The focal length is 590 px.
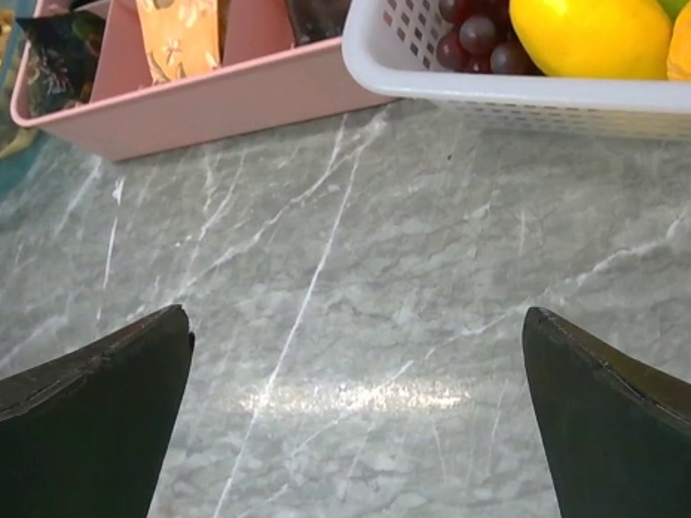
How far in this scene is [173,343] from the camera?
139 millimetres

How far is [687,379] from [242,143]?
1.109ft

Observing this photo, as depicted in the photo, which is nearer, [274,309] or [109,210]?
[274,309]

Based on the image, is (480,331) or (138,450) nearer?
(138,450)

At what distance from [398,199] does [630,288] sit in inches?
5.94

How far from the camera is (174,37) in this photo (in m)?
0.400

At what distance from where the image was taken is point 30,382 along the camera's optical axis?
0.096m

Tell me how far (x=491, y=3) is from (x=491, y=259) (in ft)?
0.468

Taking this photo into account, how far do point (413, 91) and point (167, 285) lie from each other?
25.6 centimetres

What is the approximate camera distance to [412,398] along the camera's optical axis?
13.29 inches

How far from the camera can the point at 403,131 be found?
0.397 metres

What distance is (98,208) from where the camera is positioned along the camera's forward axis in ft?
1.644

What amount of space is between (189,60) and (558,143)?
249 millimetres

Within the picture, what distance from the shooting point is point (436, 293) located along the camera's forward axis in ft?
1.153

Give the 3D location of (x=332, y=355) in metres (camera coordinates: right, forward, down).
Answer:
(-0.008, 0.368, 0.060)

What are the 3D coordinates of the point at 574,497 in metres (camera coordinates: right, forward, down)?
(0.044, 0.111, 0.046)

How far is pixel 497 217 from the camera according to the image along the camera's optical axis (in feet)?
1.147

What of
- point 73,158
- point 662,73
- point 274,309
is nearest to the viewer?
point 662,73

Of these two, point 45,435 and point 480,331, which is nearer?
point 45,435

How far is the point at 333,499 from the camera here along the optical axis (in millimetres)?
339

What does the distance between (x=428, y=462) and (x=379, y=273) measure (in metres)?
0.117

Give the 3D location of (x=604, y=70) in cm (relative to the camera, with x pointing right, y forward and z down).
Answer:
(12.2, 26.7, -8.9)

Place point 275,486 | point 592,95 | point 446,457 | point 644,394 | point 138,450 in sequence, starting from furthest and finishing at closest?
point 275,486 → point 446,457 → point 592,95 → point 138,450 → point 644,394
